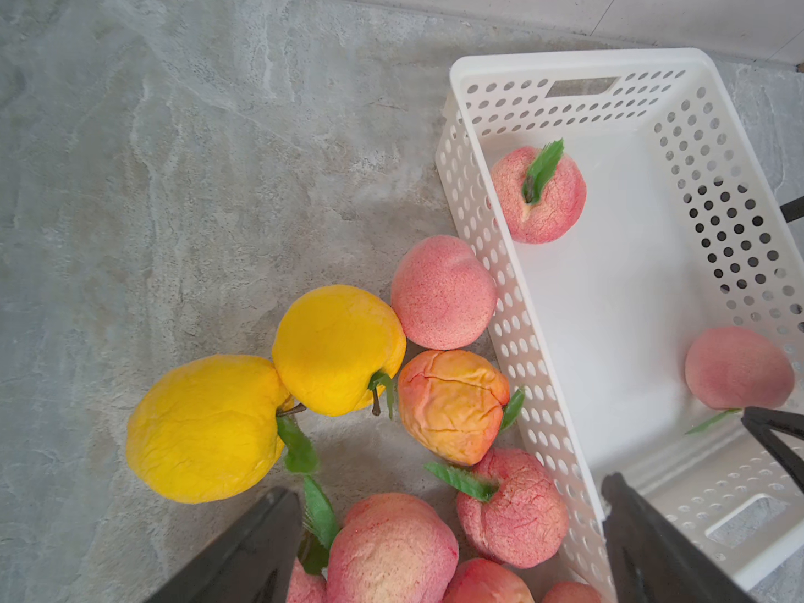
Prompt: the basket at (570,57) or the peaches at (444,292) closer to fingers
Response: The peaches.

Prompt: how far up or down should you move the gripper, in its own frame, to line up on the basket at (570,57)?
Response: Up 0.105 m.

